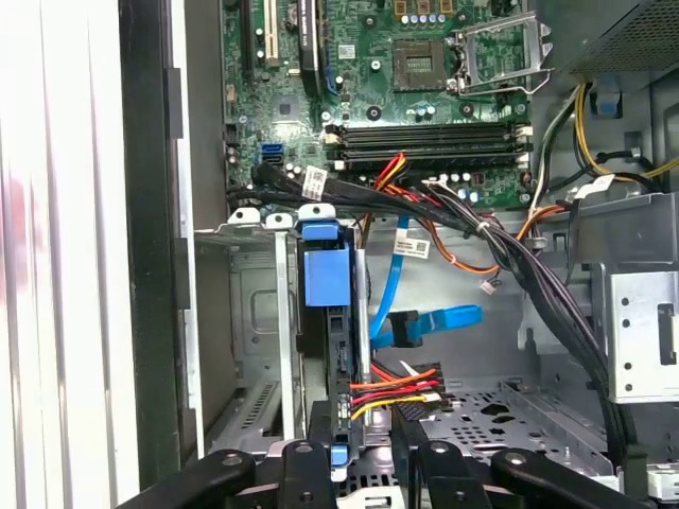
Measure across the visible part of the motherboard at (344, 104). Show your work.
Physical size ≈ 24.3 cm
Edge pixels: (224, 104), (527, 104)
Size in the image = 527 − 224 = 303 px
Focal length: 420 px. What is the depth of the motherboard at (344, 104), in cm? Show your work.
Depth = focal length × physical size / size in the image = 420 × 24.3 / 303 = 33.7 cm
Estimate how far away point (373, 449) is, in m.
0.237
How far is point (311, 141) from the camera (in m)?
0.336
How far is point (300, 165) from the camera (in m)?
0.335
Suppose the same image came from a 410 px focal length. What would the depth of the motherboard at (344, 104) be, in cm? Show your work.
Depth = focal length × physical size / size in the image = 410 × 24.3 / 303 = 32.9 cm
